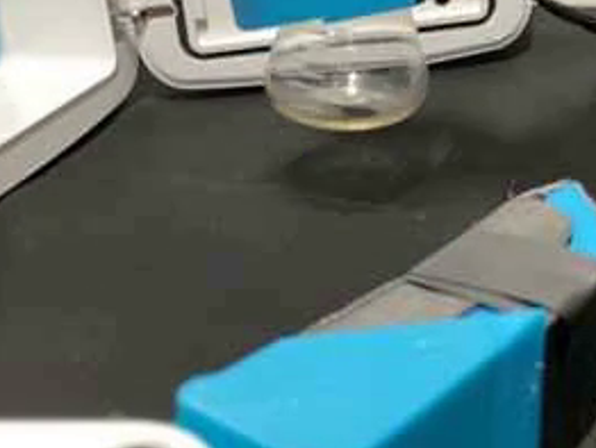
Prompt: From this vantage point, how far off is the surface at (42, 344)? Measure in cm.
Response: 44.2

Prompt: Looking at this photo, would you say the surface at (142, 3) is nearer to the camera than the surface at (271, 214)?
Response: No.

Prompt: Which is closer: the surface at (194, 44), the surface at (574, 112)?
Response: surface at (574, 112)

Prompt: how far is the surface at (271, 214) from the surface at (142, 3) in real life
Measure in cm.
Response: 22.9

